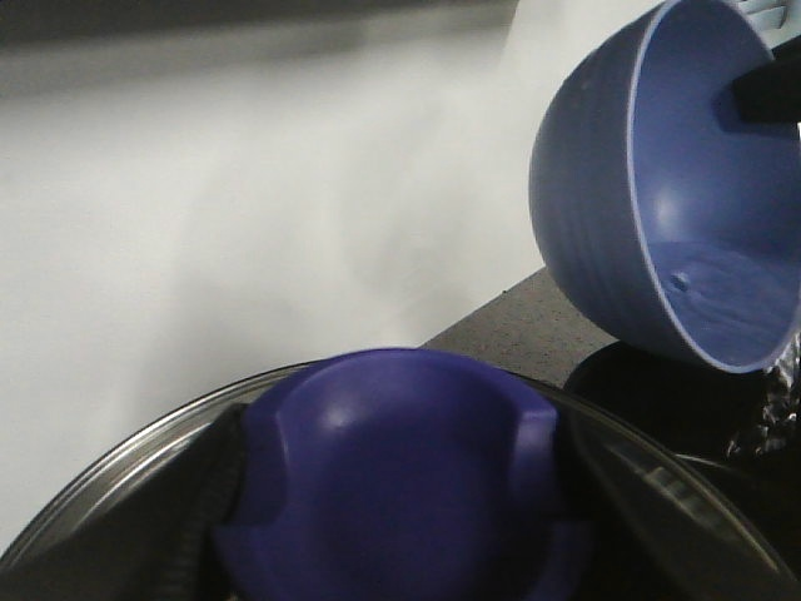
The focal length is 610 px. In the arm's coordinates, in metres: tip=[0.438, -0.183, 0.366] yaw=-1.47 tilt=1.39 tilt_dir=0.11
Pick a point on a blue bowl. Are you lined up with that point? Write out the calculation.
Blue bowl: pixel (402, 482)
Going straight down, the gripper lands at: (399, 450)
Gap right in the image ~ 0.000 m
Gap up in the image ~ -0.016 m
Image right, in the arm's axes = (cos(yaw), sin(yaw)) = (cos(-1.47), sin(-1.47)) = (0.101, -0.995)
Image up, in the arm's axes = (-sin(yaw), cos(yaw)) = (0.995, 0.101)
Move = gap right * image right + gap up * image up = 0.000 * (0.101, -0.995) + (-0.016) * (0.995, 0.101) = (-0.016, -0.002) m
New position = tip + move = (0.438, -0.183) + (-0.016, -0.002) = (0.422, -0.185) m
Length of the move = sqrt((-0.016)**2 + (-0.002)**2) = 0.016 m
Lined up (within 0.02 m)? 0.016 < 0.02, so yes
